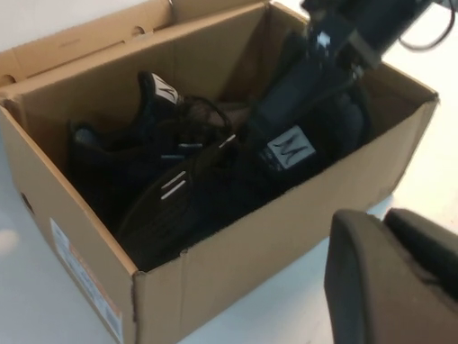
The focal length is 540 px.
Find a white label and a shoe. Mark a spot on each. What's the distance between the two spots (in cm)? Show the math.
White label: pixel (291, 148), depth ≈ 47.0 cm
Shoe: pixel (112, 166), depth ≈ 46.5 cm
Gap in the image plane ≈ 15.4 cm
Depth gap = 47.0 - 46.5 = 0.5 cm
Straight-line distance = sqrt(gap in the image plane^2 + depth gap^2) = sqrt(15.4^2 + 0.5^2) = 15.4 cm
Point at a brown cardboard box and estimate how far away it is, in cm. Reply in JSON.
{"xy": [211, 37], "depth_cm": 55.4}
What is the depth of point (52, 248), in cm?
48.5
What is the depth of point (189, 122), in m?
0.49
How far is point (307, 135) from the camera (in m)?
0.48
